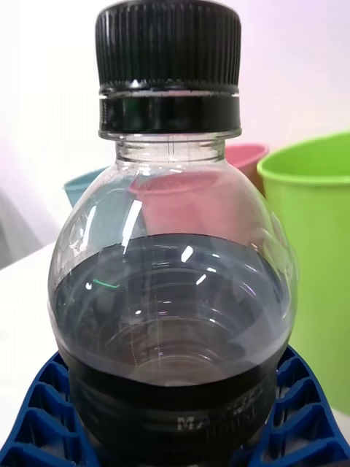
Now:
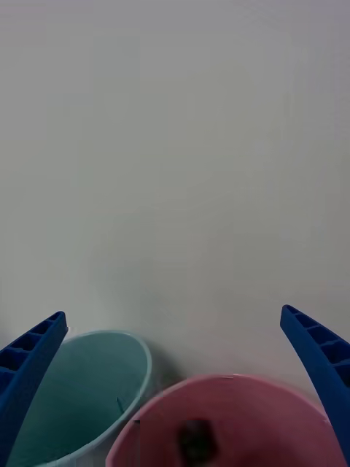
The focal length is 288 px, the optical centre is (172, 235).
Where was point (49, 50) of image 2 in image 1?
out of view
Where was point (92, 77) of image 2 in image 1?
out of view
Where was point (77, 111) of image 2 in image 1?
out of view
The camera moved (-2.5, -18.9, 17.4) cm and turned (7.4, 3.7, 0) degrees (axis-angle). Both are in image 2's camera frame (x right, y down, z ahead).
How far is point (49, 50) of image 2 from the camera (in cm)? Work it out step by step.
Same point in image 1: out of view, so can't triangulate
Estimated depth: about 28.0 cm
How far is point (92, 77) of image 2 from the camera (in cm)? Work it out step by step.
Same point in image 1: out of view, so can't triangulate
Estimated depth: about 26.4 cm
